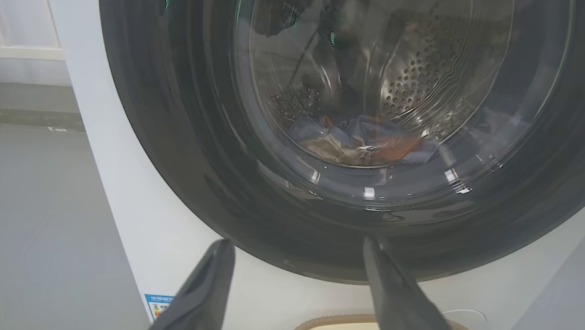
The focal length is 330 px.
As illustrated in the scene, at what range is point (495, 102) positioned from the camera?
333 mm

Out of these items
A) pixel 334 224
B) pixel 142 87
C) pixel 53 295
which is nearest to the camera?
pixel 142 87

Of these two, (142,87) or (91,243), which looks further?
(91,243)

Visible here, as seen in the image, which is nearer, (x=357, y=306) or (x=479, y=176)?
(x=479, y=176)

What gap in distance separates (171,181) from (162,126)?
5.8 centimetres

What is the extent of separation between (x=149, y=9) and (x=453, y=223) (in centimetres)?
34.4

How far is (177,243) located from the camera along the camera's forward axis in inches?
15.65

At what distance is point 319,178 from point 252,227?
92mm

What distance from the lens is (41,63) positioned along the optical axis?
1052 mm

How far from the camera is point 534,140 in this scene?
0.999 feet

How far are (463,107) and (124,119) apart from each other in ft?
1.16

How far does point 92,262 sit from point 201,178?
501mm

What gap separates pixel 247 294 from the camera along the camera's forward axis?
1.447ft

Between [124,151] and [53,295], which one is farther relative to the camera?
[53,295]

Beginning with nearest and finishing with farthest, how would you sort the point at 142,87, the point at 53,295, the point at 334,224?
the point at 142,87
the point at 334,224
the point at 53,295

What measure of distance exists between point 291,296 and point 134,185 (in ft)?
0.82

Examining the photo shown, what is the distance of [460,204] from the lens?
0.34 m

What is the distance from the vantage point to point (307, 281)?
1.392 feet

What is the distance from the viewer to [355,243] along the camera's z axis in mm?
353

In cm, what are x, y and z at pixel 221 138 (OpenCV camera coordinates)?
(-6.7, -2.4, 31.3)

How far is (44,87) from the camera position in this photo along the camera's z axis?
110.9cm

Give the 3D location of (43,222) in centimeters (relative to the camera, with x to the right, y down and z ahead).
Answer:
(-57.1, 13.1, 74.9)

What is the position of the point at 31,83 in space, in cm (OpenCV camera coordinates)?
(-86.4, -26.8, 110.2)
